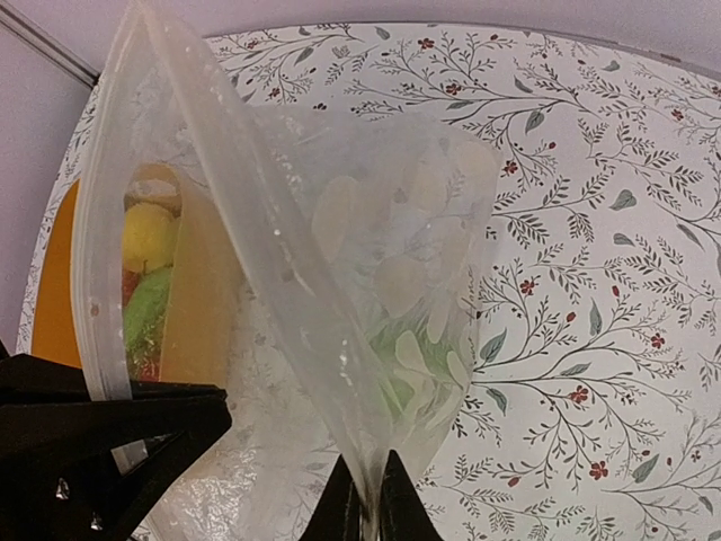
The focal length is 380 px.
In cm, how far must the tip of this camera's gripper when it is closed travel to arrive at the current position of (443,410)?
22.5

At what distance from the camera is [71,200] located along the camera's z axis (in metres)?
0.325

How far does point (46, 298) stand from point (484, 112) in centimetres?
49.5

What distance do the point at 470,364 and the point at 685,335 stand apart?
21.3 cm

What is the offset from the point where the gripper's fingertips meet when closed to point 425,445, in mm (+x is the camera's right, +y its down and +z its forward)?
(51, 95, 202)

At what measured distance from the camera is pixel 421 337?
0.315 meters

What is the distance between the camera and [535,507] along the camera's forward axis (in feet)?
0.884

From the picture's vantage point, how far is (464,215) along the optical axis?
0.337 m

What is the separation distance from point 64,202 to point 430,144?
15.46 inches

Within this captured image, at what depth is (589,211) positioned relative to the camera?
0.309 m

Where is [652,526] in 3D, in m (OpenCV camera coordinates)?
(0.275, 0.244, 0.232)

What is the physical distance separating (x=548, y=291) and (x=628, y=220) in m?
0.109

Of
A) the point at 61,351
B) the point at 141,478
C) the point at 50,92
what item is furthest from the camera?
the point at 50,92

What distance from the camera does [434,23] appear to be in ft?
1.284

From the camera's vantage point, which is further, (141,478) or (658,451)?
(658,451)

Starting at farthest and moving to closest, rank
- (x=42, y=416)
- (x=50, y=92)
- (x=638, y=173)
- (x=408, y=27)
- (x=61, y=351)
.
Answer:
(x=50, y=92), (x=408, y=27), (x=61, y=351), (x=638, y=173), (x=42, y=416)

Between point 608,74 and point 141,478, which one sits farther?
point 608,74

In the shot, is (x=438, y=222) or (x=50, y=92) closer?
(x=438, y=222)

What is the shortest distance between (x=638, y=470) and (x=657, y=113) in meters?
0.360

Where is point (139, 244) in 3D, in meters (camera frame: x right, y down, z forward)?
(-0.235, -0.026, 0.358)

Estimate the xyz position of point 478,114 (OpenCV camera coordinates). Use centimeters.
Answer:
(11.6, -15.4, 35.3)

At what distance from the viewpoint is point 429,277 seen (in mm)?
330

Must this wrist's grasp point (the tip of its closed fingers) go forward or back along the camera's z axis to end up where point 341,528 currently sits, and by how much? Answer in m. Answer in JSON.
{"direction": "back", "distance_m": 0.027}

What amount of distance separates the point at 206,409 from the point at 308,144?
319 millimetres

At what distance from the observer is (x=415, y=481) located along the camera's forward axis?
297 millimetres

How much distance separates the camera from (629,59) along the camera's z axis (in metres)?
0.323

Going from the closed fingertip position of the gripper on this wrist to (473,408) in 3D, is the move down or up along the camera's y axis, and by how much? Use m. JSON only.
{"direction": "down", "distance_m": 0.066}
